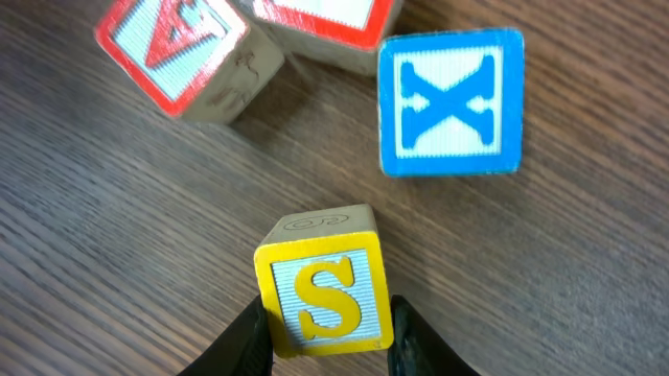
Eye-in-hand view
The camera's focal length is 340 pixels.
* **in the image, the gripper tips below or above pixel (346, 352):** above
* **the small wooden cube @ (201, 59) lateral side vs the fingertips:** left
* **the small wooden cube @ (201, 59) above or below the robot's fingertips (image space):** above
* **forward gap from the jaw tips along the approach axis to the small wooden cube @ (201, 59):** 1.3 centimetres
